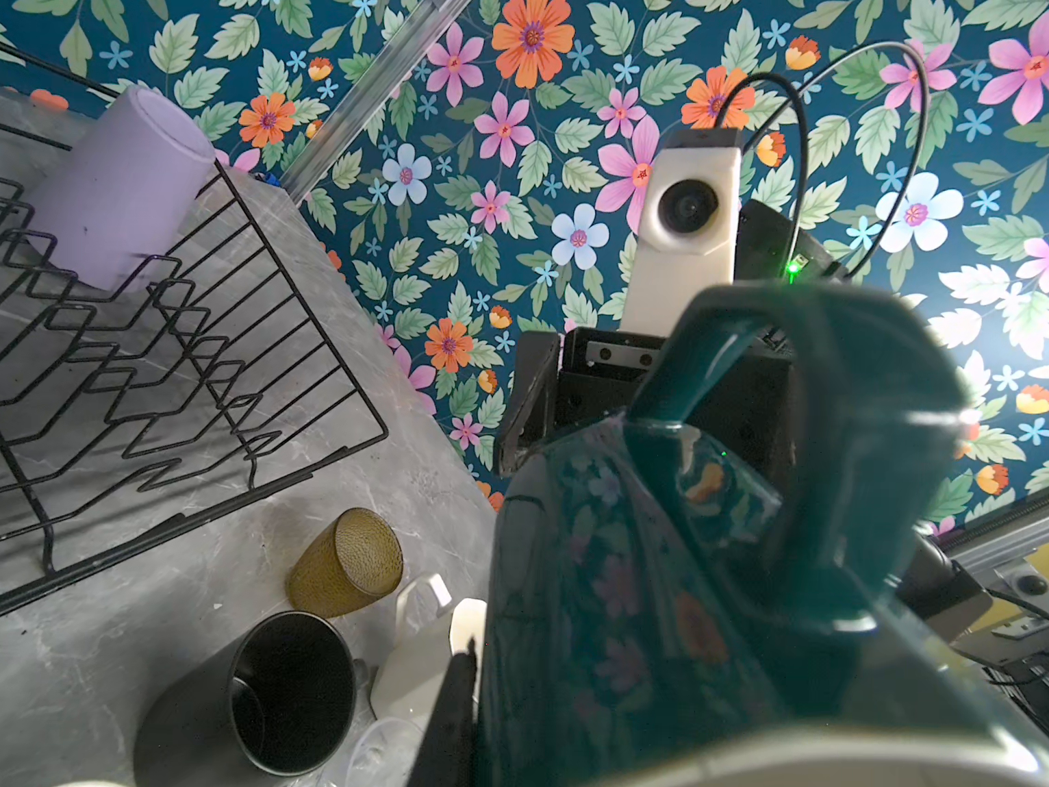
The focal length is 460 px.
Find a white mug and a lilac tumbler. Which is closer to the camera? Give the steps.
White mug: pixel (411, 675), depth ≈ 36.6 cm
Lilac tumbler: pixel (114, 201), depth ≈ 32.9 cm
Comparison: 32.9 < 36.6
Closer to the camera: lilac tumbler
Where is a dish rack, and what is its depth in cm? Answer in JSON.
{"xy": [78, 420], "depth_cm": 32.8}
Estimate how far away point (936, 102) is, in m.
0.553
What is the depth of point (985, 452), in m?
0.607
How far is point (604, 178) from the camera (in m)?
0.677
